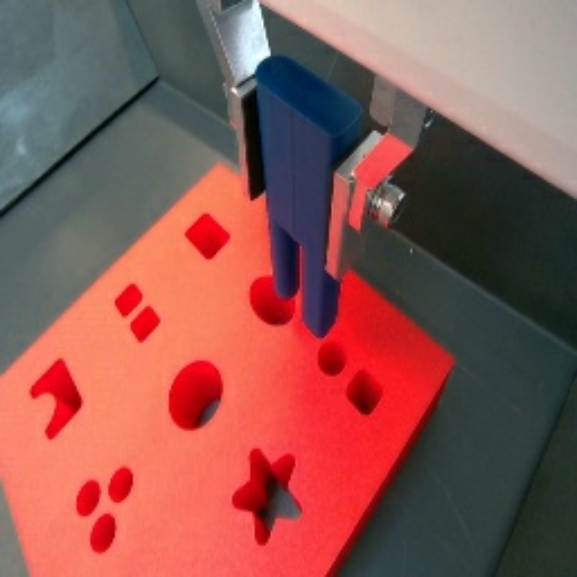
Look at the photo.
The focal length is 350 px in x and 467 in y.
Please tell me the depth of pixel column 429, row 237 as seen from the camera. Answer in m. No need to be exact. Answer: 0.29 m
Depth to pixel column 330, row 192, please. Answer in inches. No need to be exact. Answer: 5 in
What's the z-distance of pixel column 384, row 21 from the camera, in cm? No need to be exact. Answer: 7 cm
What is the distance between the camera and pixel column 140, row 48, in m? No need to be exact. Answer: 0.49 m
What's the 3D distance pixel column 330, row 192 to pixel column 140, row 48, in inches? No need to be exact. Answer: 19 in
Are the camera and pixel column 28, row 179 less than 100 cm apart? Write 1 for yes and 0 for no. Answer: 1
